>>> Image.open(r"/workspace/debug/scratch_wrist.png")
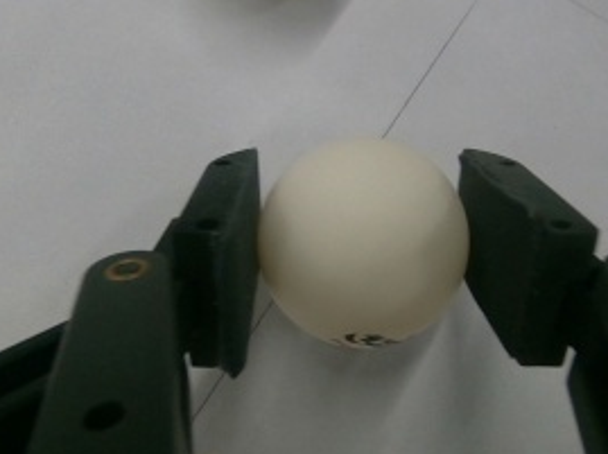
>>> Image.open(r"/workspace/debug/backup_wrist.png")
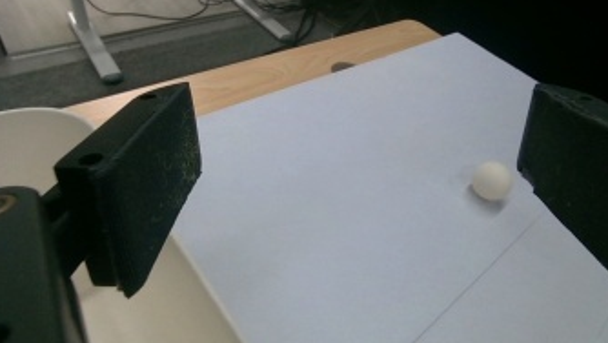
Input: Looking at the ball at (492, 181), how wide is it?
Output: 3.6cm
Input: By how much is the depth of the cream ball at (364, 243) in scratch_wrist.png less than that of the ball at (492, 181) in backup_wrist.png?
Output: 30.5cm
